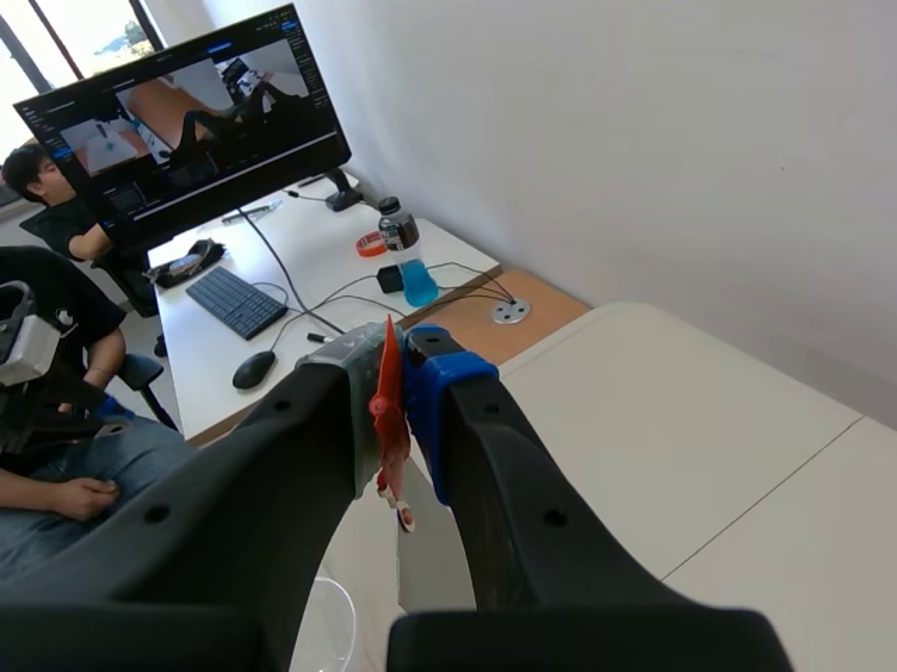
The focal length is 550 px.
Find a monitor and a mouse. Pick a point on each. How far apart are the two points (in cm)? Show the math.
Monitor: pixel (178, 136), depth ≈ 122.8 cm
Mouse: pixel (254, 370), depth ≈ 105.9 cm
Gap across the image ≈ 56.9 cm
Depth gap = 122.8 - 105.9 = 16.9 cm
Straight-line distance = sqrt(gap across the image^2 + depth gap^2) = sqrt(56.9^2 + 16.9^2) = 59.4 cm
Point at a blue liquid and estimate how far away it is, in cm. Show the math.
Position in the image: (422, 290)
Edge pixels: (406, 264), (426, 304)
Size in pixels = sqrt((426 - 406)^2 + (304 - 264)^2) = 45 px
Physical size ≈ 9.2 cm
Depth = focal length * physical size / size in pixels = 550 * 9.2 / 45 = 112.4 cm
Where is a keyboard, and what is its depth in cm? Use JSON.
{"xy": [229, 297], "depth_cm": 133.6}
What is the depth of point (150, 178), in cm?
123.8
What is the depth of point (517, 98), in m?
0.869
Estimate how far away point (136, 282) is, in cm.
243.2
